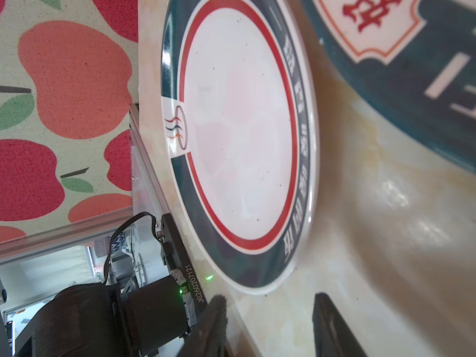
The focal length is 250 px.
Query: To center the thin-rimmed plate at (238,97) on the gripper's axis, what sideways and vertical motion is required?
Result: Aligning the claw with the thin-rimmed plate at (238,97) in the gripper's own frame takes 1.6 centimetres to the left and 5.7 centimetres up.
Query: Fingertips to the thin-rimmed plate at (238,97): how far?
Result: Distance from the claw tips to the thin-rimmed plate at (238,97) is estimated at 10.0 centimetres.
